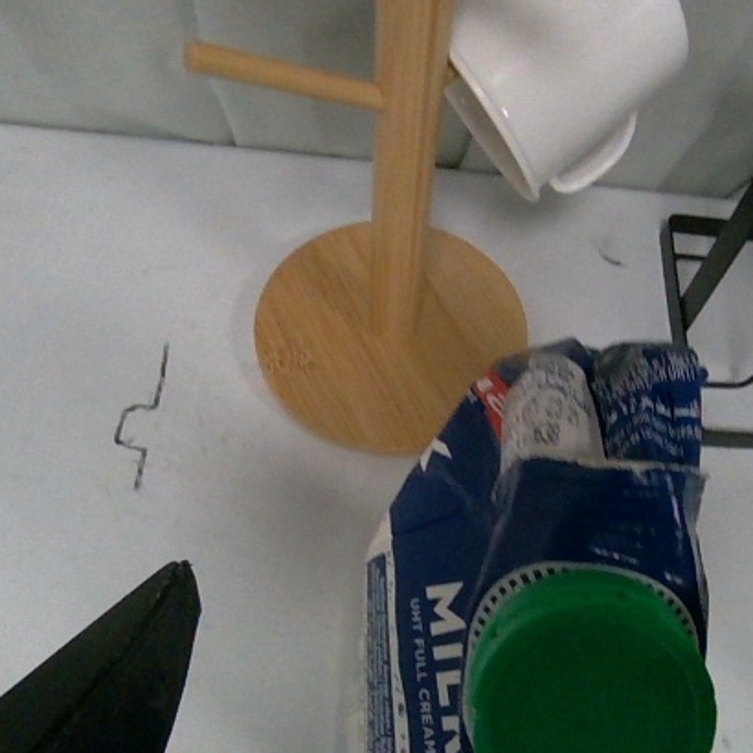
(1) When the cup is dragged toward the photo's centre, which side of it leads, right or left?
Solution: left
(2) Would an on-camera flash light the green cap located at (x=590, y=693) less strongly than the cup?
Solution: no
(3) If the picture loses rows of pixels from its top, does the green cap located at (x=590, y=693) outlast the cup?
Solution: yes
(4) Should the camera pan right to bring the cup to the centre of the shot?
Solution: yes
